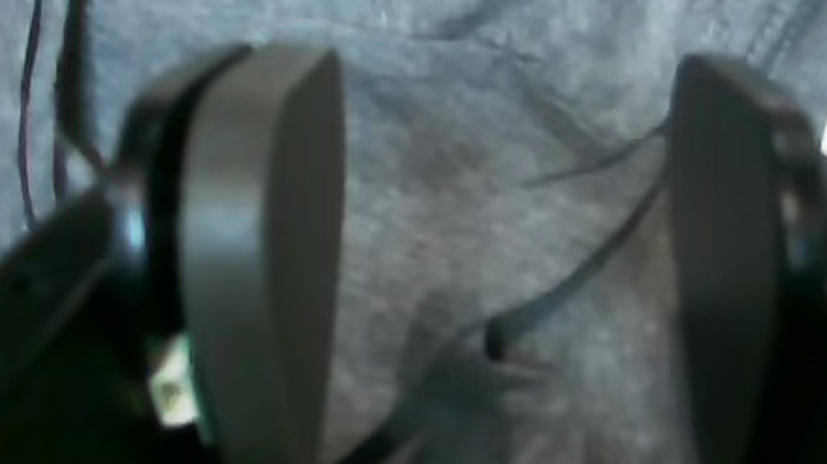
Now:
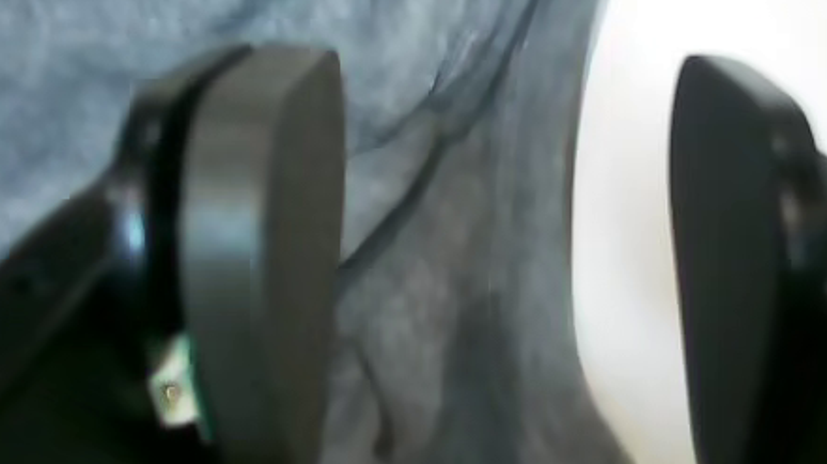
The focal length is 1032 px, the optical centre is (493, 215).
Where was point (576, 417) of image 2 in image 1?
out of view
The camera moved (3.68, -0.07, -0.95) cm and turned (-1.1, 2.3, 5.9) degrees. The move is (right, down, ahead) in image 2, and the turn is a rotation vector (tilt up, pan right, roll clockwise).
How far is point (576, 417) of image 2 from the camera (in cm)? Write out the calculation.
Match in image 1: out of view, so can't triangulate
Depth ≈ 21.5 cm
